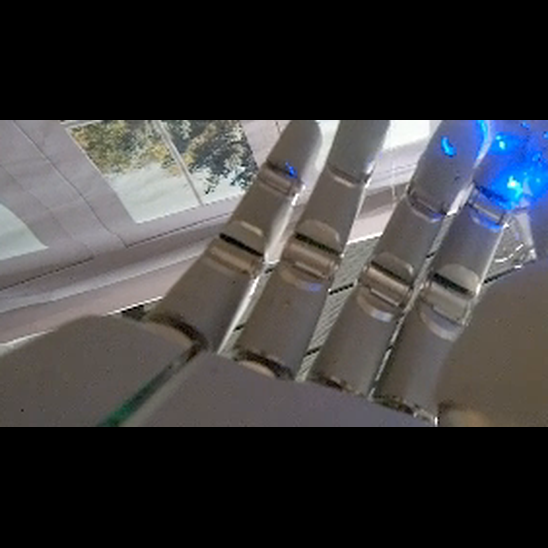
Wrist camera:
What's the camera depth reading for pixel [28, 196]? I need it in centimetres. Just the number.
80.3
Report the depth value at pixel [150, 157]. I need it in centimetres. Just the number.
77.9
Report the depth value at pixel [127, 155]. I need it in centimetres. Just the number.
77.1
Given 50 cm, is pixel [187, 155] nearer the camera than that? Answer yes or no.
No.
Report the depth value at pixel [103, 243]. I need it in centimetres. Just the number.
89.3
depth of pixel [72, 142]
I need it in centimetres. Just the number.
74.4
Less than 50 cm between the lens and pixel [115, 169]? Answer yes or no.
No.
